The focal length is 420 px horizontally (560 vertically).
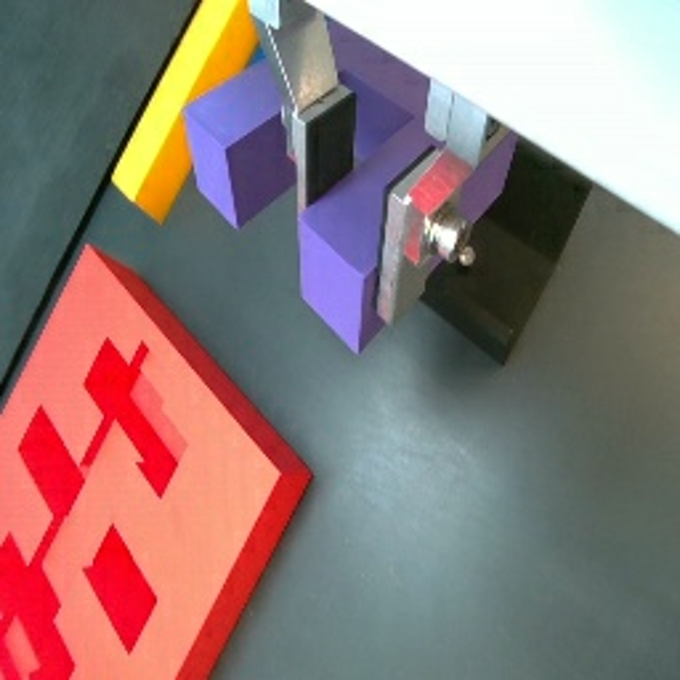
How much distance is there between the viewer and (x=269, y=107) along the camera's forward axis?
180mm

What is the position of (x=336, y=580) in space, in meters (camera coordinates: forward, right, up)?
(0.278, 0.003, -0.120)

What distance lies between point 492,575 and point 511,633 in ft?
0.082

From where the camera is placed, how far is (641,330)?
9.51 inches

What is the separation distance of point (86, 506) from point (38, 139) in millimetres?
270

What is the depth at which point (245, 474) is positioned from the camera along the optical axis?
255 mm

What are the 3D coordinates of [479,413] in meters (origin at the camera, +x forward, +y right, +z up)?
(0.265, 0.094, -0.034)

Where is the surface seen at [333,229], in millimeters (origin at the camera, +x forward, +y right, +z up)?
(146, 0, 30)

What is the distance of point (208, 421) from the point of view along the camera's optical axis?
27.1cm

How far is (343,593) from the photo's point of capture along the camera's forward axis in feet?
0.902

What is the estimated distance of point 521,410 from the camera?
0.257 metres

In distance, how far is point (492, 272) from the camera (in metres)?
0.271

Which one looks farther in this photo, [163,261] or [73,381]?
[163,261]

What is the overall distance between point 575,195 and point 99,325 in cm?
33.4

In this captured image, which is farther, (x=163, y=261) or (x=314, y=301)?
(x=163, y=261)

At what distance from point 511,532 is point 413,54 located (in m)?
0.230

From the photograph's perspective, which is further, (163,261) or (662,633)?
(163,261)

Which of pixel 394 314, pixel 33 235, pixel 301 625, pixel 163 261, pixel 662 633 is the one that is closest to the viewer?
pixel 394 314

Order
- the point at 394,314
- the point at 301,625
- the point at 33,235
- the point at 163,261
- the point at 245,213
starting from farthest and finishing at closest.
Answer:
the point at 33,235
the point at 163,261
the point at 301,625
the point at 245,213
the point at 394,314

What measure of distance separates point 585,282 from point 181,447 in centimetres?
30.0

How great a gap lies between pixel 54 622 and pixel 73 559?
4.3 centimetres

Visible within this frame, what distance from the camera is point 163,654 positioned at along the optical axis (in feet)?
0.834

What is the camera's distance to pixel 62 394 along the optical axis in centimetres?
32.2
